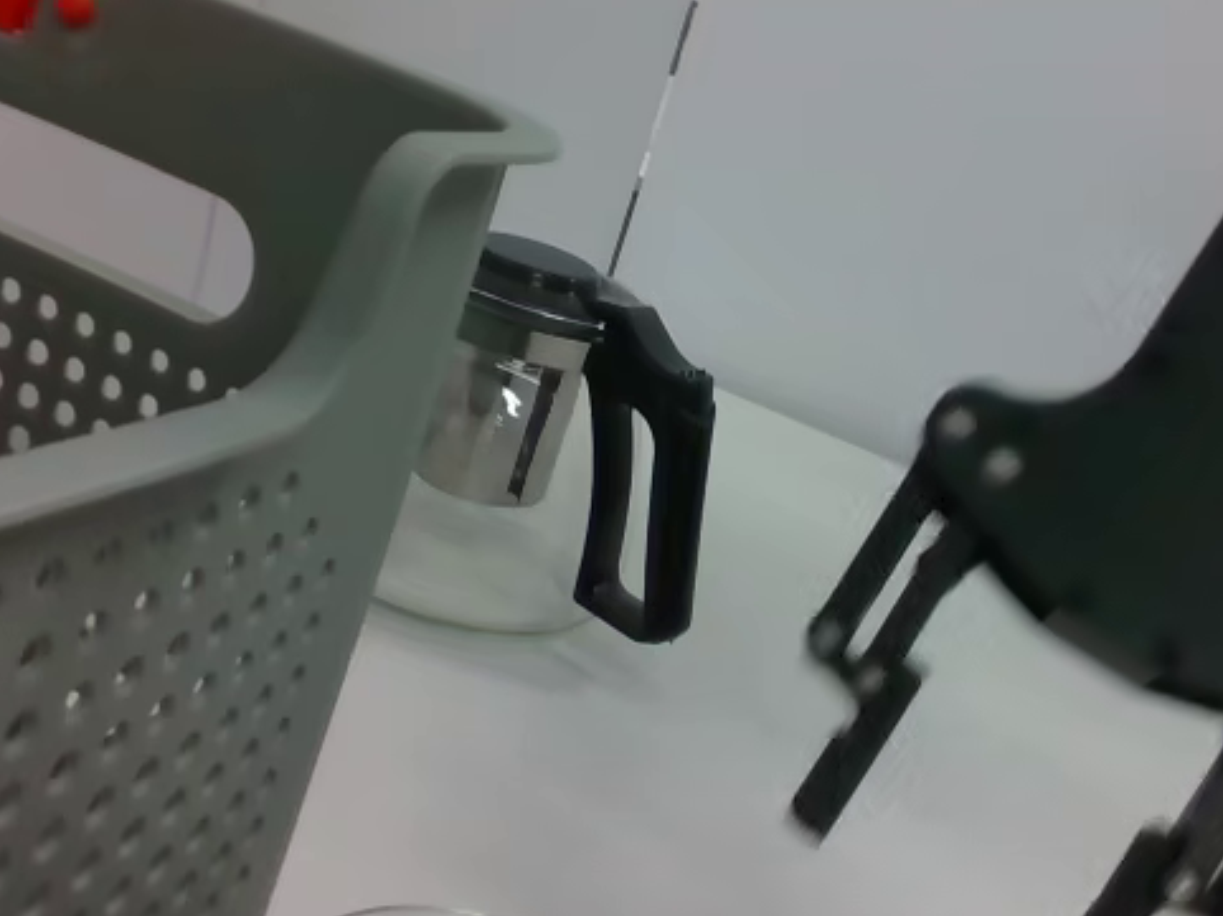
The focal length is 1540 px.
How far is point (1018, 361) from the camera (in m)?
0.871
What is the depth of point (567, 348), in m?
0.487
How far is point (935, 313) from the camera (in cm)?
88.1
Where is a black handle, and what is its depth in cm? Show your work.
Pixel: (640, 371)
Endpoints: (640, 640), (652, 311)
Apparent size = sqrt((652 - 640)^2 + (640 - 311)^2) = 329 px
Real size ≈ 10.8 cm
Distance = focal length * real size / apparent size = 1540 * 10.8 / 329 = 50.6 cm
